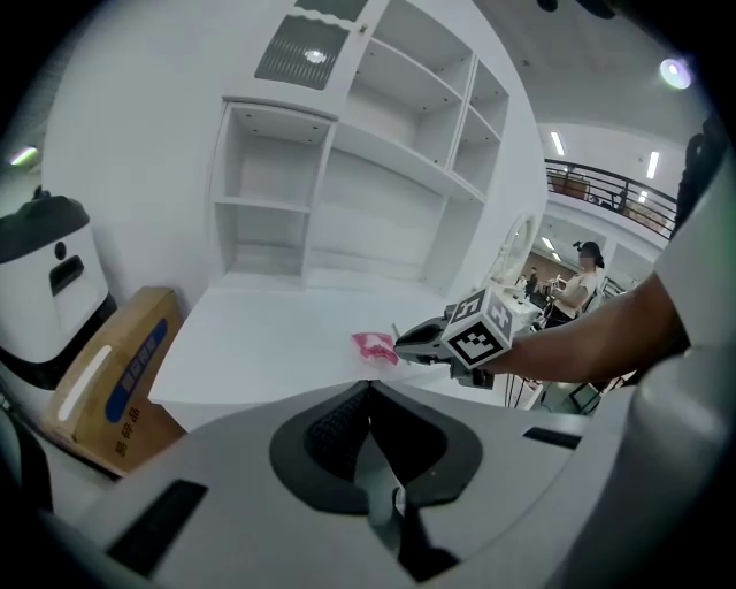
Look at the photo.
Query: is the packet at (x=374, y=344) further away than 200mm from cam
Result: yes
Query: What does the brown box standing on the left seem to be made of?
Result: It seems to be made of cardboard.
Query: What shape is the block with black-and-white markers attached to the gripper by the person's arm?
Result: A cube
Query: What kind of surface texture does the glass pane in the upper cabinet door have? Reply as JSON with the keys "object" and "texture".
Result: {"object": "cabinet door glass", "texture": "ribbed"}
